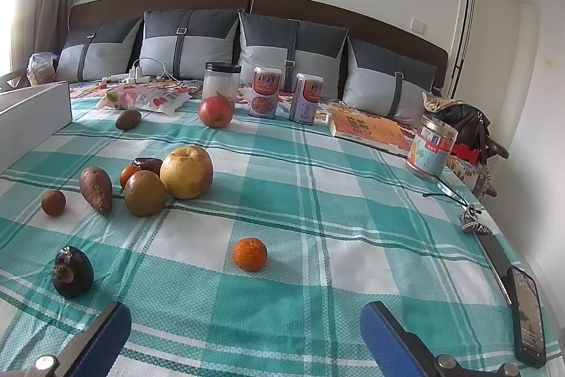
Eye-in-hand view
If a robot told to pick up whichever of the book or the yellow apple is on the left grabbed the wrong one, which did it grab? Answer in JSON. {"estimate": "the book"}
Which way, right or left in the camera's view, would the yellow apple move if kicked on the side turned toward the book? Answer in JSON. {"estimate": "left"}
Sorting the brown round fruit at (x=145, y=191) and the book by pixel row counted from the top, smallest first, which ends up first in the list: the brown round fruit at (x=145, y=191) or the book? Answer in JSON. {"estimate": "the book"}
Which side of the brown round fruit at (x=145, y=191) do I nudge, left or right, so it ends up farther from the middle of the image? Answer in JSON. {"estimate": "right"}
